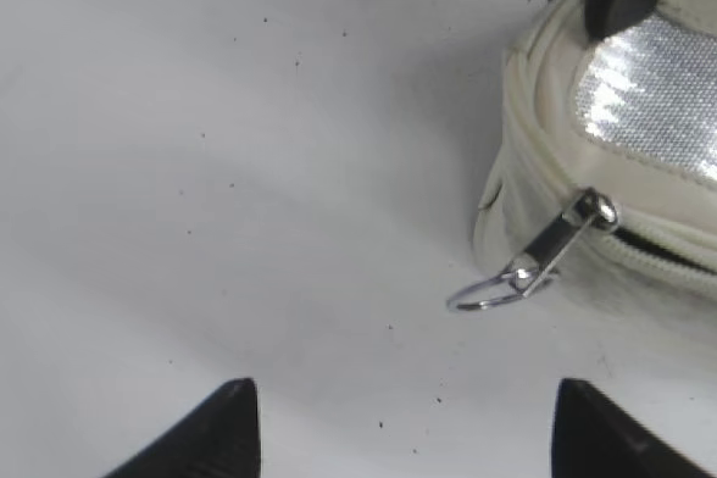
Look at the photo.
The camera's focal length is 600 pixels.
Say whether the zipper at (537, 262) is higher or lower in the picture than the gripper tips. higher
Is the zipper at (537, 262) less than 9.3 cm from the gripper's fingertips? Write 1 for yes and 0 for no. 1
